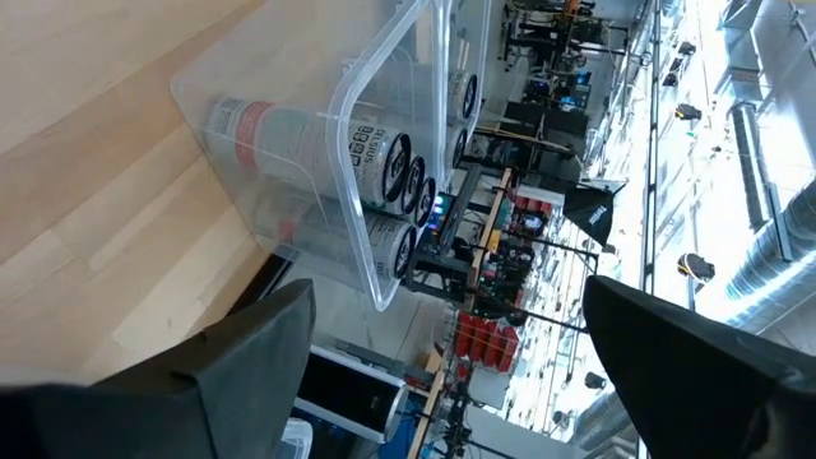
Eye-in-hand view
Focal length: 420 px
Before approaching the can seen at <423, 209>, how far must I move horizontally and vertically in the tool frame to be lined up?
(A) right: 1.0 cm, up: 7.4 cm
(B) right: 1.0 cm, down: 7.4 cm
(B) right: 1.0 cm, down: 7.4 cm

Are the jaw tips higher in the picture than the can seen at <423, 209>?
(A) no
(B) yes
(A) no

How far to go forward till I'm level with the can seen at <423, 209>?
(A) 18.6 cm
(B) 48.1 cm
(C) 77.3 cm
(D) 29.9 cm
(D) 29.9 cm

